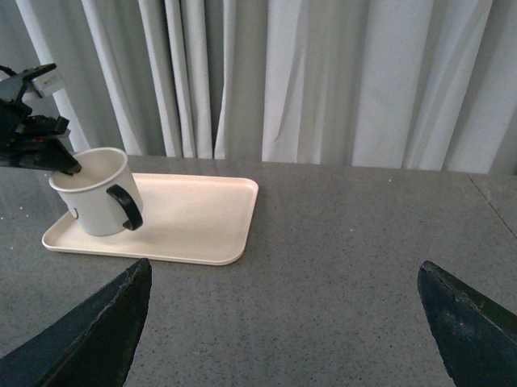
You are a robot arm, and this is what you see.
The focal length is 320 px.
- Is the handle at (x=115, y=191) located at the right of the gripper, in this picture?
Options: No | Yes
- No
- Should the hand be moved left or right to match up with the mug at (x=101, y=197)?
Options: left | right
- left
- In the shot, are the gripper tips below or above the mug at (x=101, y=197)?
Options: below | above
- below
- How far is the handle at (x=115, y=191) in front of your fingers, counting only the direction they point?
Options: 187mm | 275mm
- 275mm
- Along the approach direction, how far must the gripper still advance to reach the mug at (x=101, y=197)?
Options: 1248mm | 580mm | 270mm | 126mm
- 270mm
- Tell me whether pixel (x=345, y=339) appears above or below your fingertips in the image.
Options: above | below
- below
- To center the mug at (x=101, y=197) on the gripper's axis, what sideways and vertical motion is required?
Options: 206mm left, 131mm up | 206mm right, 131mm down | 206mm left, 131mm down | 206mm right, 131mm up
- 206mm left, 131mm down
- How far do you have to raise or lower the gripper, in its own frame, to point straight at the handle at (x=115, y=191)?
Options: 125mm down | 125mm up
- 125mm down
